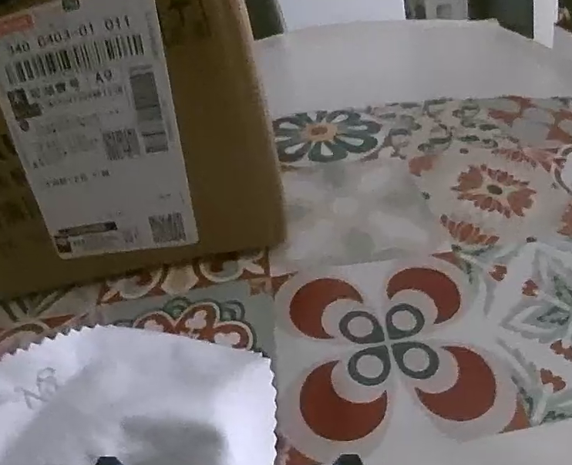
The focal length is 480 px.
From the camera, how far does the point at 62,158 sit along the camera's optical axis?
194 mm

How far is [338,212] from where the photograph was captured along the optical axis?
0.858 feet

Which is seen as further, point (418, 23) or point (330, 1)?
point (330, 1)

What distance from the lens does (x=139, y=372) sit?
0.439 feet

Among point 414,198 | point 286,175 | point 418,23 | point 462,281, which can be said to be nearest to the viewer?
point 462,281

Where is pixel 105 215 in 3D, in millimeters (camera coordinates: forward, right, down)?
(214, -84, -10)

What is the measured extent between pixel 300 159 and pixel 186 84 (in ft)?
0.466

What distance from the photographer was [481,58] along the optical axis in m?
0.461

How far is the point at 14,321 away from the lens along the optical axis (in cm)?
23.1

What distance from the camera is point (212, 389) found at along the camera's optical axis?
12.9 cm

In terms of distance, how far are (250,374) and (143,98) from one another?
0.118 metres

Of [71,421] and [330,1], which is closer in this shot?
[71,421]

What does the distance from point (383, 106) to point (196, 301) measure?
238mm

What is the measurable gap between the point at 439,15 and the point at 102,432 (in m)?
3.720

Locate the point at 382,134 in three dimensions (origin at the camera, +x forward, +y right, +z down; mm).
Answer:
(331, 69, -71)

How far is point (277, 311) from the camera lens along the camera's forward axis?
207 millimetres

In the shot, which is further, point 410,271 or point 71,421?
point 410,271

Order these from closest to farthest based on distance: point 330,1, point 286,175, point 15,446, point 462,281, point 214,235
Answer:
point 15,446, point 462,281, point 214,235, point 286,175, point 330,1

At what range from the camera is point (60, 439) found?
11.4cm

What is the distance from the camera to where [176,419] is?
12.0 centimetres

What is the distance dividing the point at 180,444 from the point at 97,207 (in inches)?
5.19

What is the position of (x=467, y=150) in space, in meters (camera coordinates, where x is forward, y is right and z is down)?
(0.303, 0.122, -0.059)

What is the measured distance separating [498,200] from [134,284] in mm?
207
